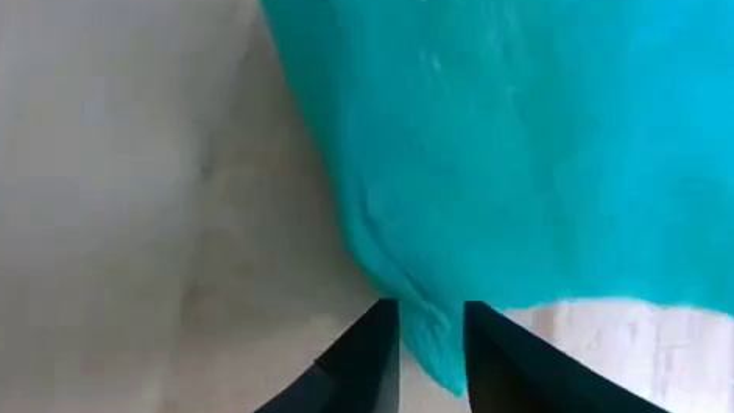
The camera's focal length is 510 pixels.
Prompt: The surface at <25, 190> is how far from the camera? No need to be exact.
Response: approx. 97 mm

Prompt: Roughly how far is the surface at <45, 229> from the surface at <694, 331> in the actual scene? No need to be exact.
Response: approx. 183 mm

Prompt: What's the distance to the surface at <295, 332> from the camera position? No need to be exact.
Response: approx. 111 mm

